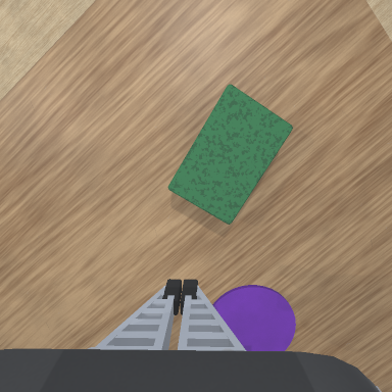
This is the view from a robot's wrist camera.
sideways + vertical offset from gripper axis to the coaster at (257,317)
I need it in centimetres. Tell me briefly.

Move the gripper 6.8 cm right and 9.8 cm down.

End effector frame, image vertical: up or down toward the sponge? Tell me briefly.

Go up.

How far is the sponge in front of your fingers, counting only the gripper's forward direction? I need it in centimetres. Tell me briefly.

Still 6.4 cm.

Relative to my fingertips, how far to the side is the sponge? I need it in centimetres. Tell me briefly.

Maybe 3.2 cm right.

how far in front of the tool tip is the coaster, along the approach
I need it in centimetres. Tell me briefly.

9.2 cm more.

